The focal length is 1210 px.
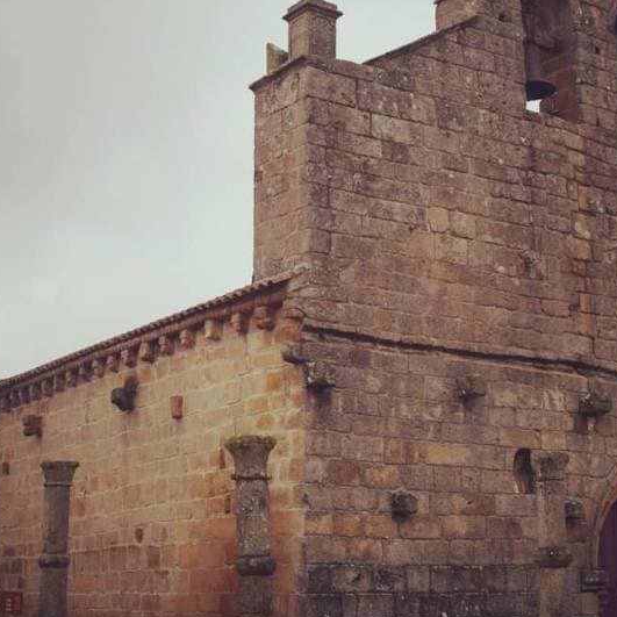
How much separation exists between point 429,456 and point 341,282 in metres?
1.96

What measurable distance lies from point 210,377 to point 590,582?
465cm

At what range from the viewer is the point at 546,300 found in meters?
13.6

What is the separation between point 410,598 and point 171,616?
2793mm

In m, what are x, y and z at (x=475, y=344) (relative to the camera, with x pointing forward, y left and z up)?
(12.78, -1.78, -0.38)

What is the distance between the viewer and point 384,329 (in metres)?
12.1

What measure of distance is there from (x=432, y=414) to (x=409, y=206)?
2189 mm

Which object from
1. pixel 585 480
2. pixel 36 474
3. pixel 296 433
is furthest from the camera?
pixel 36 474

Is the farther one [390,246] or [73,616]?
[73,616]

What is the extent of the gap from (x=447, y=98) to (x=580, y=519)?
4841 millimetres

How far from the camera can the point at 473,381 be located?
12.4 m

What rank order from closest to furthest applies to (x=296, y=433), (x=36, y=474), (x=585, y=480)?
1. (x=296, y=433)
2. (x=585, y=480)
3. (x=36, y=474)

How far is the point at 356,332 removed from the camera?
11.8m

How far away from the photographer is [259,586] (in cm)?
951

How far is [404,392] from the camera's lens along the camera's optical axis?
39.6 ft

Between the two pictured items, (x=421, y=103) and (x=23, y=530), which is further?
(x=23, y=530)

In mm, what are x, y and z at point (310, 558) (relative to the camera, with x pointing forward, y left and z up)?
(11098, -24, -2275)

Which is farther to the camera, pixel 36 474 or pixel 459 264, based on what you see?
pixel 36 474

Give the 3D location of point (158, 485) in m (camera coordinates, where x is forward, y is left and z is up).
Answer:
(13.56, 1.66, -1.96)

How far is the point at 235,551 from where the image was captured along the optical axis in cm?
1206

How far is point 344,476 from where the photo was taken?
11.5 m

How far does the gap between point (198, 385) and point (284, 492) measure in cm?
213

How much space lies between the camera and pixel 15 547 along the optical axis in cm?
1714
